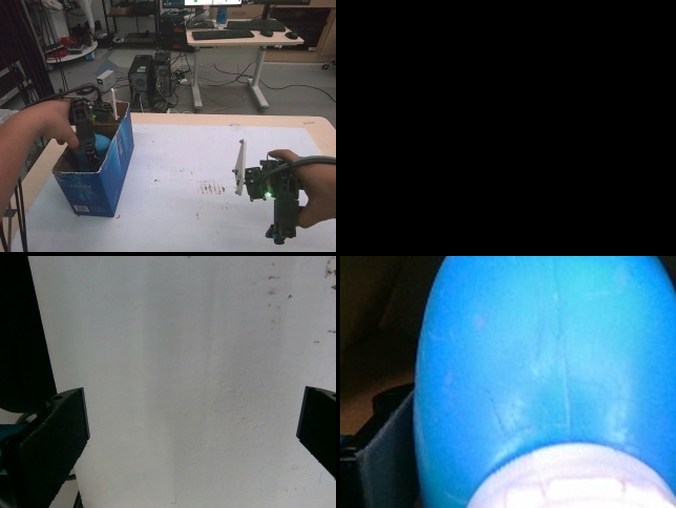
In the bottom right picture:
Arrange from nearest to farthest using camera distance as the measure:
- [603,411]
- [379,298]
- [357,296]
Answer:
[603,411] → [357,296] → [379,298]

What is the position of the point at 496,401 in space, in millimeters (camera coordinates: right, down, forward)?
(-2, 3, 61)

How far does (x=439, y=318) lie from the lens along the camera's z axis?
71mm

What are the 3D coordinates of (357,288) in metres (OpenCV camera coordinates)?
(-0.057, -0.035, 0.154)

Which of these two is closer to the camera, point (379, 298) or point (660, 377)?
point (660, 377)

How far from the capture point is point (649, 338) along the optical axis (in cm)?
6.3

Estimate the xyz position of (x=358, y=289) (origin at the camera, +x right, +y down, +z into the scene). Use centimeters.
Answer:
(-5.7, -3.5, 15.6)

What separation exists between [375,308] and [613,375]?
0.164 meters

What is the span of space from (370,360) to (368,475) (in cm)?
12.1

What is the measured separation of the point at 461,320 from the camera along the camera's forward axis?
0.068 metres

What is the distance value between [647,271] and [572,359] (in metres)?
0.022

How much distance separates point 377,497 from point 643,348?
52 millimetres

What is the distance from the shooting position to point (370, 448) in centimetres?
6.9

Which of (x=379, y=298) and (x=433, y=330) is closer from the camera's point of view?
(x=433, y=330)

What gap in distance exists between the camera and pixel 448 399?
65 mm

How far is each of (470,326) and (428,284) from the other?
0.542ft

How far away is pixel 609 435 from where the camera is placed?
5.8 centimetres

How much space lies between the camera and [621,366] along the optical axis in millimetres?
60

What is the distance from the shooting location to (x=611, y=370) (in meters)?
0.060

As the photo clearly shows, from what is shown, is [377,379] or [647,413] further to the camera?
[377,379]

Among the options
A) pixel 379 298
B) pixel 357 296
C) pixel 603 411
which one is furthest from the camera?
pixel 379 298

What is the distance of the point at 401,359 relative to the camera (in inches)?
7.86
